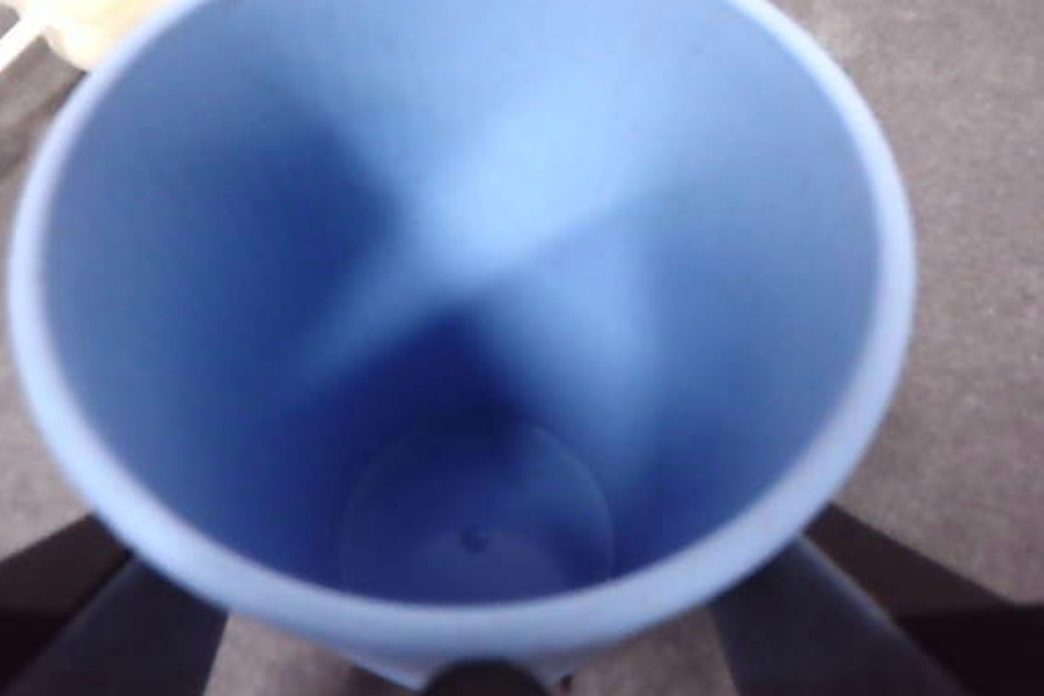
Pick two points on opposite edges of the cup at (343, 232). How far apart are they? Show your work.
Actual size ≈ 7.6 cm
Edges: (62, 111), (859, 455)
Apparent size = √((859 - 62)² + (455 - 111)²) = 868 px
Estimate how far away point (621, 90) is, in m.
0.101
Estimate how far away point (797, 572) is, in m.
0.100
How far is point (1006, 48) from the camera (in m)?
0.211
